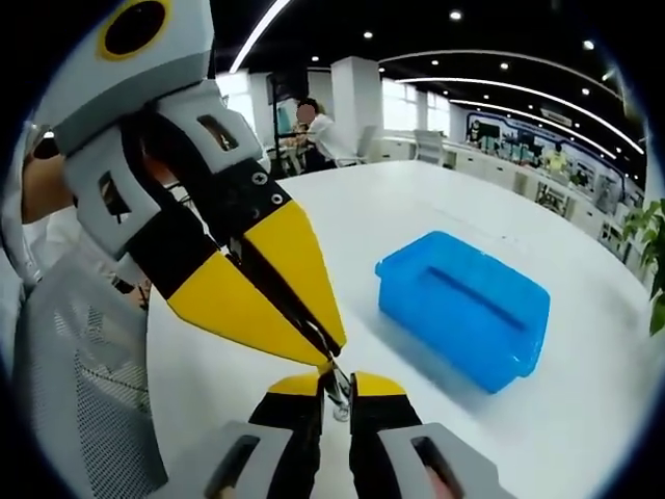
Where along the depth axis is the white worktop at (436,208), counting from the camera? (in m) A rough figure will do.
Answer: Somewhere near 0.46 m.
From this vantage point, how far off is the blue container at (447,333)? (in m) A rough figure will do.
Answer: 0.16 m or so.
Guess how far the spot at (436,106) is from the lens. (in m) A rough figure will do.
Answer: 3.99 m or so.
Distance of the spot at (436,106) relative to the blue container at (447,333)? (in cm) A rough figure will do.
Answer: They're about 605 cm apart.
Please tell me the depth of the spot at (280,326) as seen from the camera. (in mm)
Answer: I'd estimate 56 mm.
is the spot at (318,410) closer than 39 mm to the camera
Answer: No.
